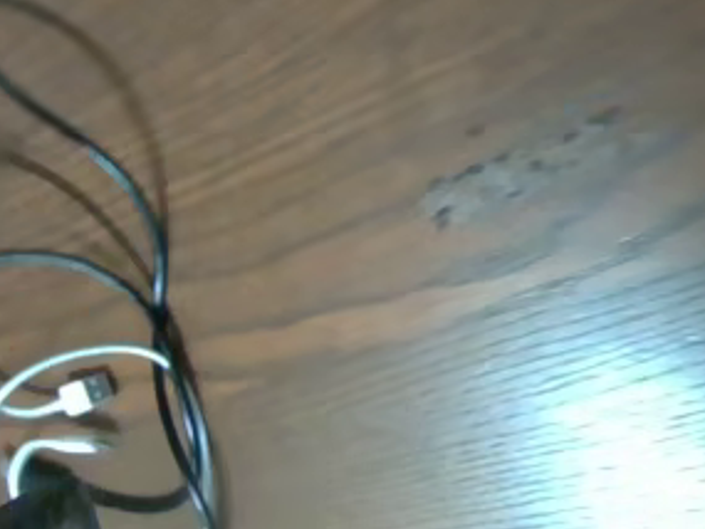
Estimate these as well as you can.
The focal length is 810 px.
Find the depth of the surface at <40, 100>. Report lengths in mm. Number only.
342
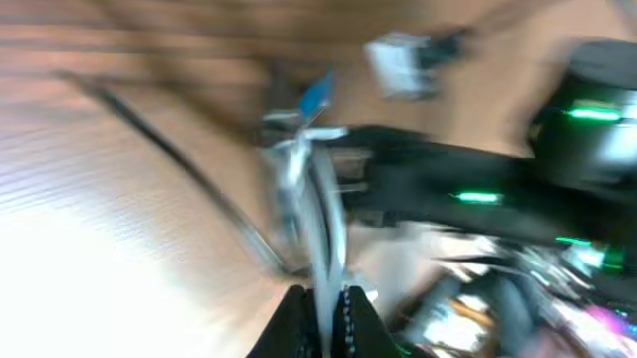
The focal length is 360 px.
Find the depth of the surface at <229, 25>. Report lengths in mm. Number only.
265
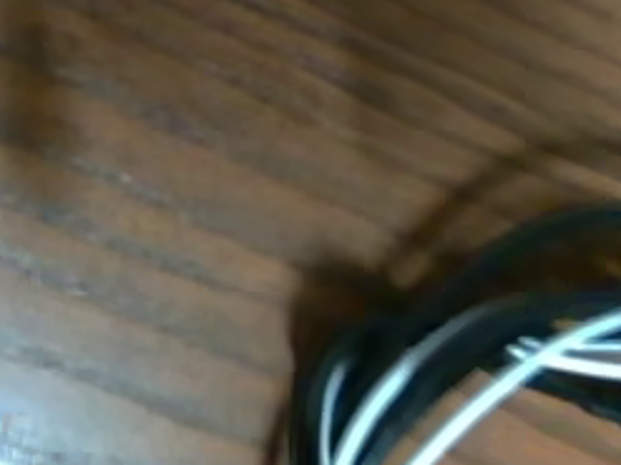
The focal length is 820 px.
Find the depth of the surface at <315, 136>. Report lengths in mm. Number only.
145
